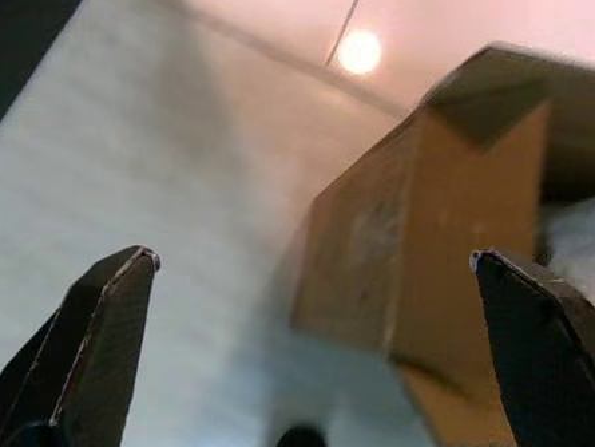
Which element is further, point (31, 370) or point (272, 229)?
point (272, 229)

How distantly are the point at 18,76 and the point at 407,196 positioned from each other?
0.522m

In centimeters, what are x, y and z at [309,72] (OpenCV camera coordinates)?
(1.7, -21.4, 76.5)

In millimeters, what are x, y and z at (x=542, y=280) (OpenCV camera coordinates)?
(42, 10, 95)

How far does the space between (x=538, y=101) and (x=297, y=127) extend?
411 mm

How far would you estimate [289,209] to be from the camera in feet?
2.315

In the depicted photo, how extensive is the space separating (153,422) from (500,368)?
604 millimetres

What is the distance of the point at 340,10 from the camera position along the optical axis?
0.809 m

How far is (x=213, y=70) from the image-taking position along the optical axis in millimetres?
742

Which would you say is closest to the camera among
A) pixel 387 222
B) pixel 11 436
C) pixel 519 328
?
pixel 11 436

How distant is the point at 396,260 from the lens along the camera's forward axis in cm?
37.4

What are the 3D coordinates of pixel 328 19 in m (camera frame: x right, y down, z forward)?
(0.045, -0.304, 0.801)

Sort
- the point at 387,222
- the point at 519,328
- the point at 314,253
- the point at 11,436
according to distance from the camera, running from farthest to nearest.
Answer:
the point at 314,253 > the point at 387,222 > the point at 519,328 > the point at 11,436

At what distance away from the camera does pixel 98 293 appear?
8.6 cm

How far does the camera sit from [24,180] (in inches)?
25.84

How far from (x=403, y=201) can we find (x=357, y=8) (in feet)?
1.731

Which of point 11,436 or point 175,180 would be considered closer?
point 11,436

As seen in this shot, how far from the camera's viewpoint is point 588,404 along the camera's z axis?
7.6 centimetres

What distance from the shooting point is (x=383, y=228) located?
41.9cm

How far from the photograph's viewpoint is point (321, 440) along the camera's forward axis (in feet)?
2.165

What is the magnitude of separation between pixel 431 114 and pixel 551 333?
0.325m
